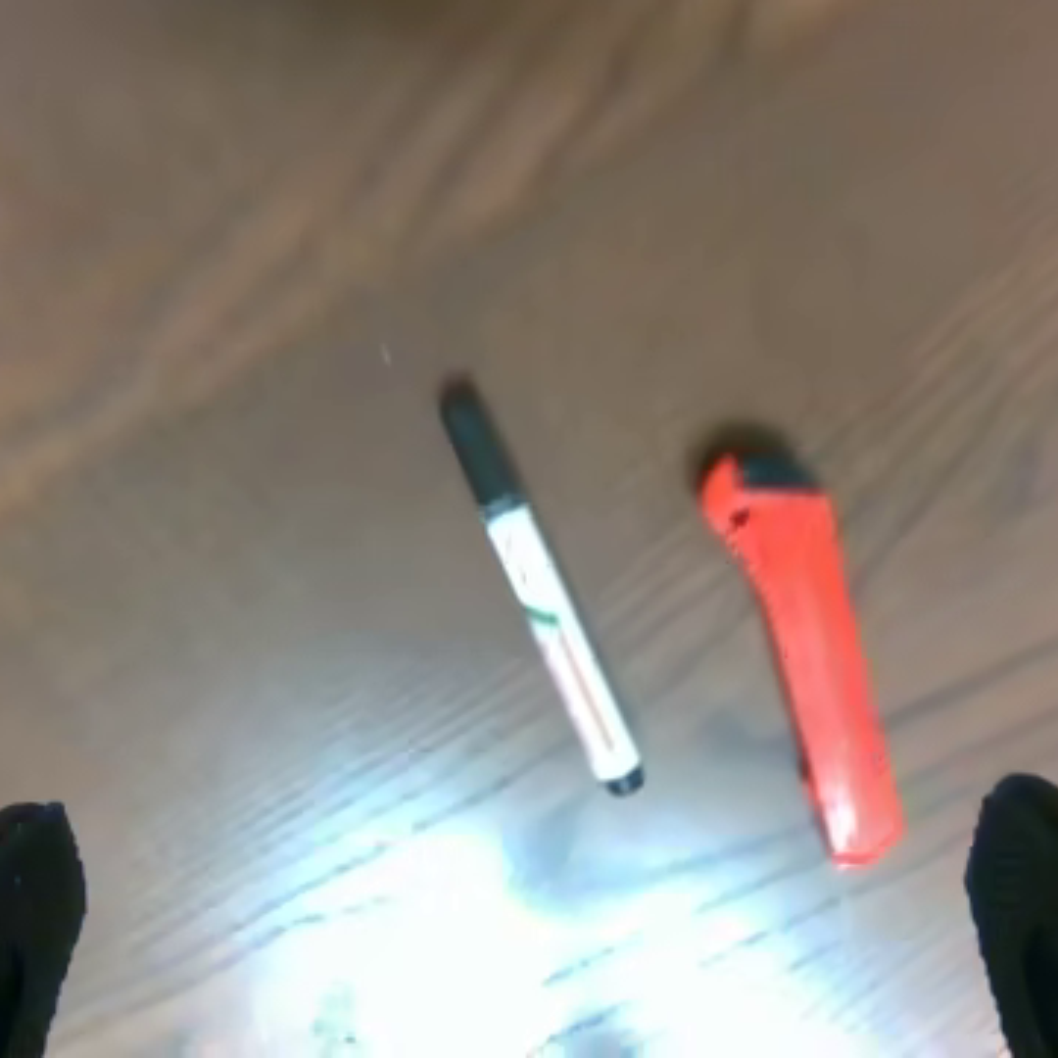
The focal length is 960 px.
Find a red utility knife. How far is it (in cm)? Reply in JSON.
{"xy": [759, 498], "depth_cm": 30.2}
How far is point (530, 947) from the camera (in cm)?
33.1
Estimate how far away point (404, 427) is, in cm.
31.3
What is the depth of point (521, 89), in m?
0.304
